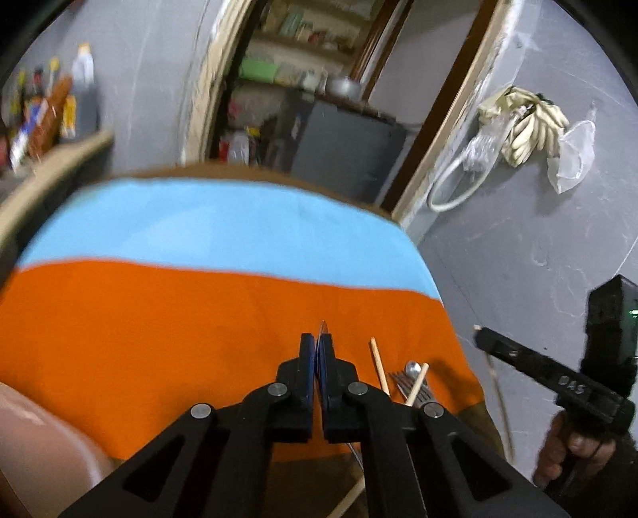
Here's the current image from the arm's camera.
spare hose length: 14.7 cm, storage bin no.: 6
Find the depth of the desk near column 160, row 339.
13.8 centimeters
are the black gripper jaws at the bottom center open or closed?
They're closed, with the tips together.
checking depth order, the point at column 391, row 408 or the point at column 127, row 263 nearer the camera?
the point at column 391, row 408
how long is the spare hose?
14.7 cm
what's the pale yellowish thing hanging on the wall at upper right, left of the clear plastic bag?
a bunch of bananas
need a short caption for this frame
Gripper over a table with cutlery and chopsticks
